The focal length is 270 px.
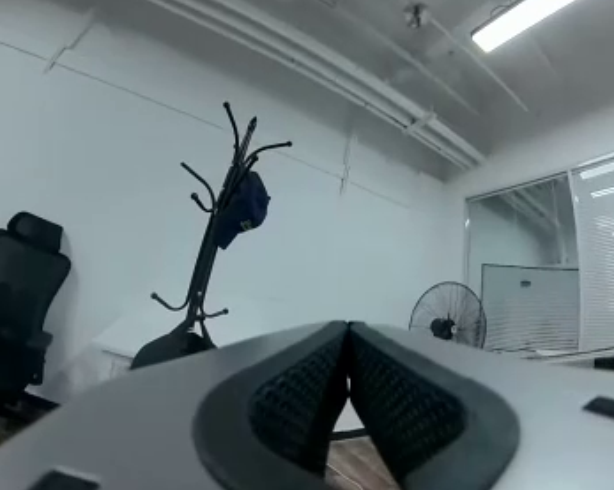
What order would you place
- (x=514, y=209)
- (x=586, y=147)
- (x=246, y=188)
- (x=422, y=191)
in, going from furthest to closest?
1. (x=422, y=191)
2. (x=514, y=209)
3. (x=586, y=147)
4. (x=246, y=188)

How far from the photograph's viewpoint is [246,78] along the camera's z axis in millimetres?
1858

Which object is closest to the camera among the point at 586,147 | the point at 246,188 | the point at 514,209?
the point at 246,188

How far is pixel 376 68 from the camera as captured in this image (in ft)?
7.137

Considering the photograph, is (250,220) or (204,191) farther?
(204,191)

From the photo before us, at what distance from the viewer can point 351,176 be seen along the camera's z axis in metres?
2.196

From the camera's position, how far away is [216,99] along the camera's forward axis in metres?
1.753

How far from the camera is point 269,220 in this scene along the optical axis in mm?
1879

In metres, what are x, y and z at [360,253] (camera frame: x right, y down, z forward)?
(0.430, 0.078, 2.163)

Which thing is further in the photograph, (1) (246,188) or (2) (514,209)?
(2) (514,209)

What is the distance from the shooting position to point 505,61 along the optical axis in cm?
175.8

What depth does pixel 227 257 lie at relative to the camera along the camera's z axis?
1.742 meters

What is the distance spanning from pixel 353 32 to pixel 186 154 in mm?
1956

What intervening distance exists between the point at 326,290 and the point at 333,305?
123 mm

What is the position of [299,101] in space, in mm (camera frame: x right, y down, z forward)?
(-81, -1202, 2049)

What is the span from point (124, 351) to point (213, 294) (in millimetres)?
715

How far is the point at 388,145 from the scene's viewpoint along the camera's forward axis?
7.942ft

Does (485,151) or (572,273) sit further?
(485,151)

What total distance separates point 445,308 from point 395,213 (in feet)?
3.116

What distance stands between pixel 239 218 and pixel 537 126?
2.654 meters

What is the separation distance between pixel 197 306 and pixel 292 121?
5.601 ft

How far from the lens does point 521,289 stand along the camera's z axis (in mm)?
1904

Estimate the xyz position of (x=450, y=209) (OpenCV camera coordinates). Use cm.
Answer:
(151.8, -34.1, 257.7)
